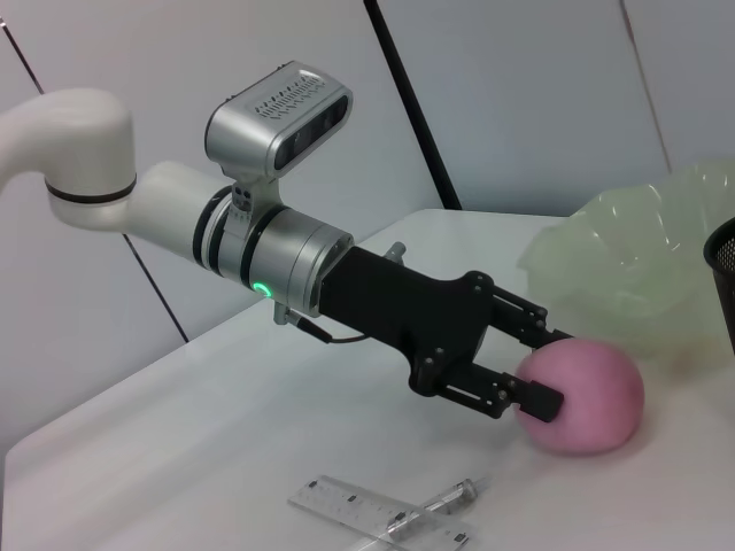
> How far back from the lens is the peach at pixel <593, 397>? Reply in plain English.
35.9 centimeters.
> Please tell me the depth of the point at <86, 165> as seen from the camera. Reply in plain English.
About 38.3 centimeters.
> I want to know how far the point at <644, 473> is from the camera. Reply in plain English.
It's 35.5 centimeters away.
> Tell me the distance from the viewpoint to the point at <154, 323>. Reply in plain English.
That's 82.6 centimeters.
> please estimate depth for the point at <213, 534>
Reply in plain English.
Around 46.0 centimeters.
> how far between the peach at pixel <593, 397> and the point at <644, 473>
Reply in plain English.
4.5 centimeters
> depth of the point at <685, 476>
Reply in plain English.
Depth: 34.3 centimeters.
